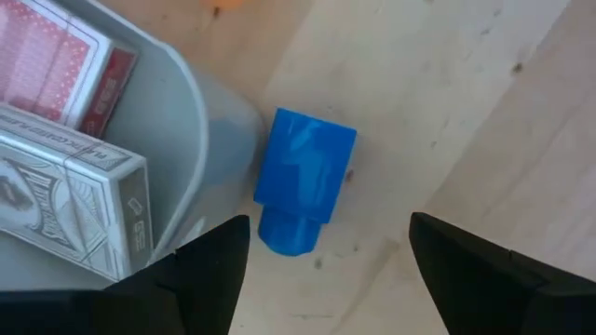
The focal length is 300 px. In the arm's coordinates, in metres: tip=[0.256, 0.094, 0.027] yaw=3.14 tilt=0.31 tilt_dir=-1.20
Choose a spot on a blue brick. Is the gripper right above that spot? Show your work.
Blue brick: pixel (305, 191)
Spot straight below the gripper: (328, 219)
Gap right in the image ≈ -0.008 m
Gap up in the image ≈ 0.012 m
Image right, in the arm's axes = (cos(yaw), sin(yaw)) = (cos(3.14), sin(3.14)) = (-1.000, 0.002)
Image up, in the arm's axes = (-sin(yaw), cos(yaw)) = (-0.002, -1.000)
Move = gap right × image right + gap up × image up = -0.008 × (-1.000, 0.002) + 0.012 × (-0.002, -1.000) = (0.008, -0.012) m
Target = tip + move = (0.256, 0.094) + (0.008, -0.012) = (0.264, 0.082) m
Distance to move = √(0.008² + (-0.012)²) = 0.014 m
Lined up (within 0.02 m)? 0.014 < 0.02, so yes
